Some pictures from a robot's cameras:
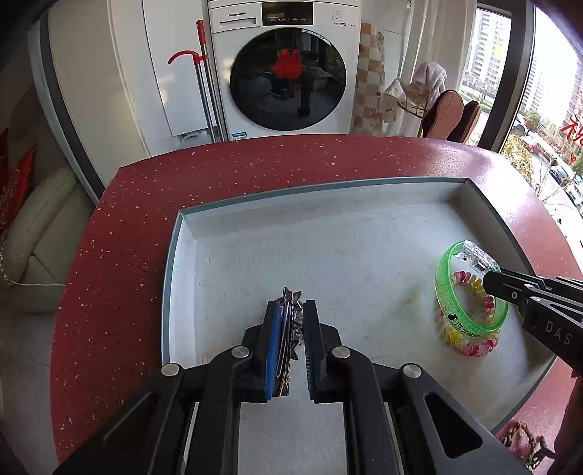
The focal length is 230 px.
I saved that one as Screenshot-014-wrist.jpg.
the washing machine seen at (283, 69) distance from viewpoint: 749 millimetres
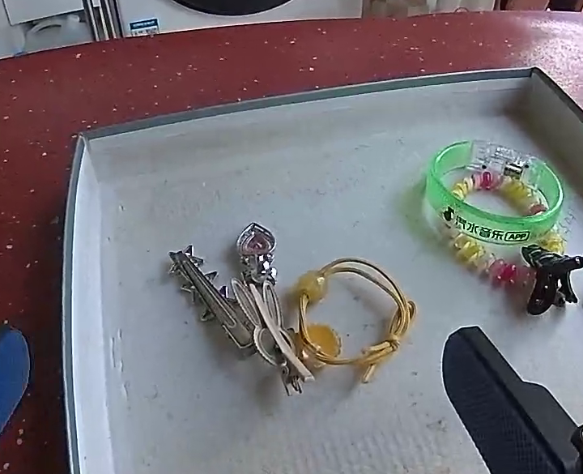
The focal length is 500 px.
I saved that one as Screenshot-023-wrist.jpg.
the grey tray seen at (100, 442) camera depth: 167 millimetres
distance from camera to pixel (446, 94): 288 millimetres
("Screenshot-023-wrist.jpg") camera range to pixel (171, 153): 262 millimetres
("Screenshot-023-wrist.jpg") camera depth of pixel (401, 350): 203 millimetres
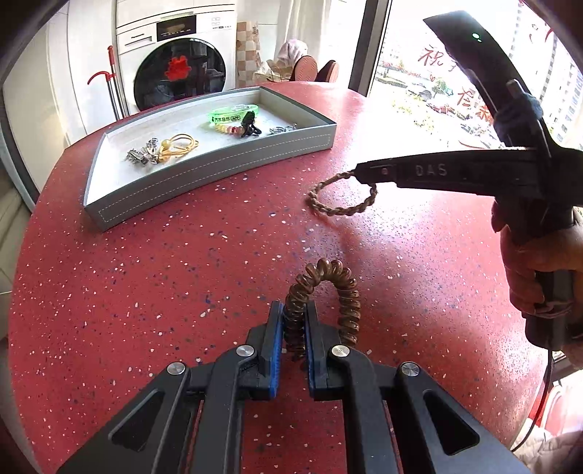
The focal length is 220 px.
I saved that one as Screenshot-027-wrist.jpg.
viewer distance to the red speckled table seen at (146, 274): 145 millimetres
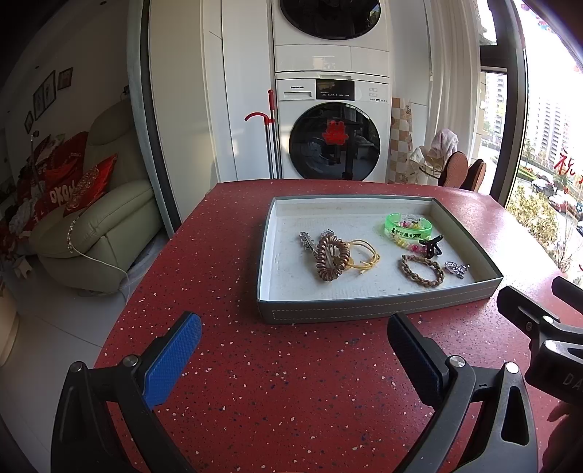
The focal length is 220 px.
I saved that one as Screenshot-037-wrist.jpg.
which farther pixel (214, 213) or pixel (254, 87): pixel (254, 87)
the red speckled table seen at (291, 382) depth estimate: 162 millimetres
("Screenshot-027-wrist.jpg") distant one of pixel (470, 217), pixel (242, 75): pixel (242, 75)
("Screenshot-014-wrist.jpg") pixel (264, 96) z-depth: 843 millimetres
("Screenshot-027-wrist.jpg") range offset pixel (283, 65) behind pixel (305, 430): 701 millimetres
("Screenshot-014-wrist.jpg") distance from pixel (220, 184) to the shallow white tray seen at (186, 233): 91 millimetres
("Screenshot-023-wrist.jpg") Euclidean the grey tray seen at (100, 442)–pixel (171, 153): 156 millimetres
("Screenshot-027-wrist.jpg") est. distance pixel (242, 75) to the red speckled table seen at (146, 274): 1337 millimetres
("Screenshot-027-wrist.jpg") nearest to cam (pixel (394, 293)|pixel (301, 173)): pixel (394, 293)
